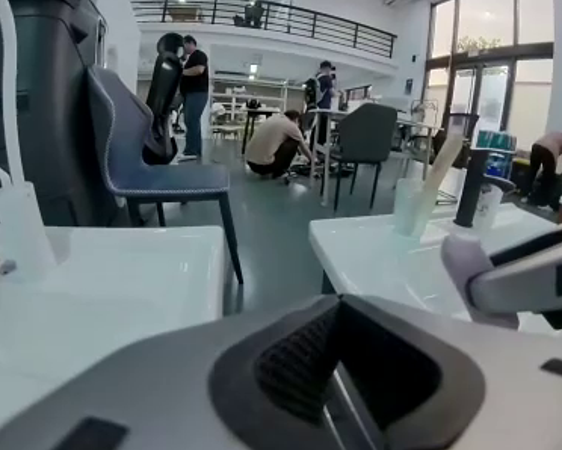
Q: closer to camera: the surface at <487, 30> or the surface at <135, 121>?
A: Out of the surface at <487, 30> and the surface at <135, 121>, closest to the camera is the surface at <135, 121>.
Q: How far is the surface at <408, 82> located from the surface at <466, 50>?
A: The direct distance between the surface at <408, 82> and the surface at <466, 50> works out to 1.60 m.
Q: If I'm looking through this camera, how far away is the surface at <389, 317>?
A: The surface at <389, 317> appears at a camera distance of 0.08 m.
